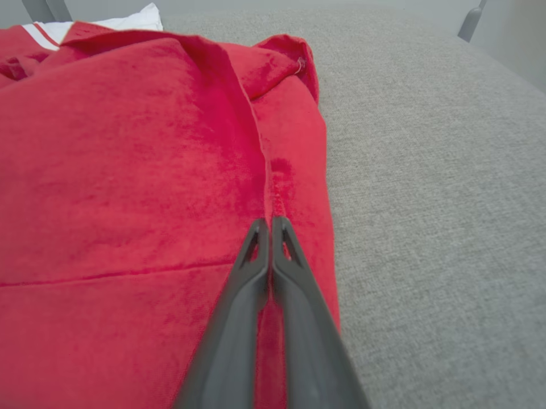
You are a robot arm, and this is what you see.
Between the point at x=223, y=52 and the point at x=13, y=233, which is at greater depth?
point at x=223, y=52
Between the point at x=528, y=341 and the point at x=266, y=90, which is at greater depth?
point at x=266, y=90
Between the point at x=125, y=280 and the point at x=154, y=114, which is at greater depth?
point at x=154, y=114
what's the real distance the point at x=13, y=233 to the point at x=223, y=52
Measure in inches. Number only.
4.5
Find the distance between the point at x=313, y=215 and the camera. Measure in inches. Number only.
4.3
